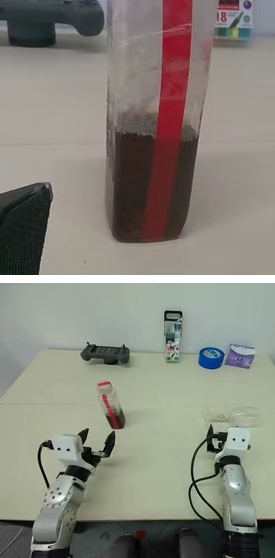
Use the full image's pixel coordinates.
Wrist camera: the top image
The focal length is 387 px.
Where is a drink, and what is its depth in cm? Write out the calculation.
Pixel: (148, 184)
Opposite edges: (107, 83), (206, 85)
Span in the image = sqrt((206 - 107)^2 + (85 - 83)^2) = 99 px
Actual span: about 4.8 cm
Depth = focal length * actual span / span in the image = 387 * 4.8 / 99 = 18.8 cm
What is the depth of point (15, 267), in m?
0.077
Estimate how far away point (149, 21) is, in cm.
16.5
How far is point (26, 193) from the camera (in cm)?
9.0
